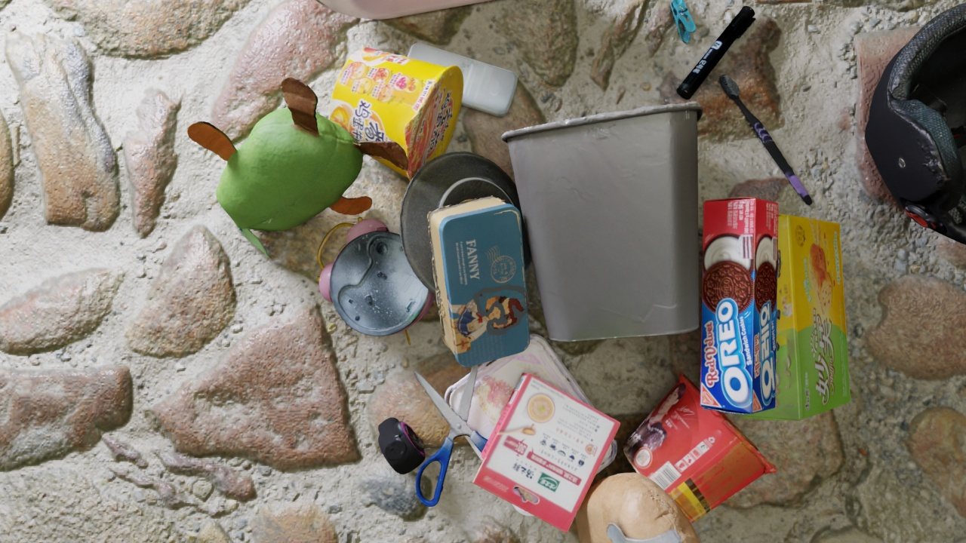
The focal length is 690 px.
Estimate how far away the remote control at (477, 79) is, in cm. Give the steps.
Edge pixels: (407, 54), (516, 89)
Actual size parallel to the image plane: about 13.7 cm
Size in pixels = sqrt((516 - 407)^2 + (89 - 54)^2) = 114 px
Depth = focal length * actual size / size in pixels = 690 * 13.7 / 114 = 82.9 cm
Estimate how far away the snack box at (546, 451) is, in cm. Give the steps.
Edge pixels: (573, 397), (516, 506)
Actual size parallel to the image plane: about 13.0 cm
Size in pixels = sqrt((573 - 516)^2 + (506 - 397)^2) = 123 px
Depth = focal length * actual size / size in pixels = 690 * 13.0 / 123 = 72.9 cm
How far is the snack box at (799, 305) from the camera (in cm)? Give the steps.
Edge pixels: (823, 220), (790, 421)
Actual size parallel to the image plane: about 22.0 cm
Size in pixels = sqrt((823 - 790)^2 + (421 - 220)^2) = 204 px
Depth = focal length * actual size / size in pixels = 690 * 22.0 / 204 = 74.4 cm
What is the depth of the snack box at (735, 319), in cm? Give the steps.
Edge pixels: (740, 197), (738, 413)
Actual size parallel to the image plane: about 21.2 cm
Size in pixels = sqrt((740 - 738)^2 + (413 - 197)^2) = 216 px
Depth = focal length * actual size / size in pixels = 690 * 21.2 / 216 = 67.7 cm
